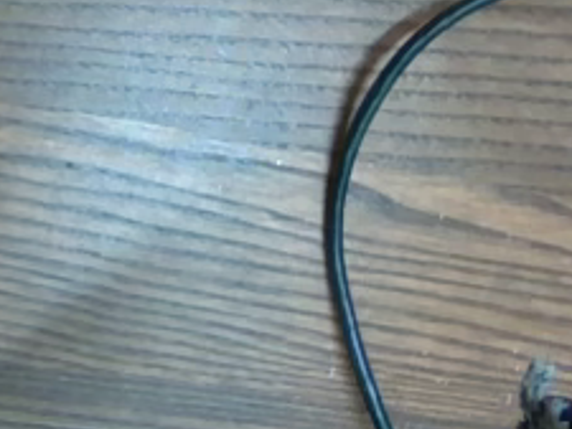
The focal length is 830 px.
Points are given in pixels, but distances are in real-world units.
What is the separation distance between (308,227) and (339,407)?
0.180 ft

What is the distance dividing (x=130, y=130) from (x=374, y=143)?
76 millimetres

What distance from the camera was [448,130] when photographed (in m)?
0.27

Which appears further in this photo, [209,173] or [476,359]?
[476,359]

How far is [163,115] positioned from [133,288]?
0.05 meters

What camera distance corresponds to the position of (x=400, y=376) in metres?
0.27

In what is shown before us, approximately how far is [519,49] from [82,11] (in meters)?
0.14

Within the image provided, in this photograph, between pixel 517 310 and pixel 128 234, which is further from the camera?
pixel 517 310

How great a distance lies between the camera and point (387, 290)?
26.5 cm

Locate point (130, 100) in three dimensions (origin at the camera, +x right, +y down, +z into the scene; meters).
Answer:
(-0.045, -0.033, 0.236)

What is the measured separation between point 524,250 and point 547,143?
1.37 inches

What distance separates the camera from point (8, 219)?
0.23 m

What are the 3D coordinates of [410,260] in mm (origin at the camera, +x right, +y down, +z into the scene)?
(36, 13, 268)

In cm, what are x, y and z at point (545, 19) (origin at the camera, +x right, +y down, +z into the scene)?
(8.2, -6.4, 28.1)

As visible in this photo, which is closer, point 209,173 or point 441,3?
point 209,173

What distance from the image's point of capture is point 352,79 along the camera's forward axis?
25.9 centimetres

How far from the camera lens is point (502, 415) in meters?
0.28

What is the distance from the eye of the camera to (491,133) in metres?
0.28

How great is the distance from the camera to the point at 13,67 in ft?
0.74

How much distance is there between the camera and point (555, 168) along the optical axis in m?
0.28

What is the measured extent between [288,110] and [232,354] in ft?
0.24
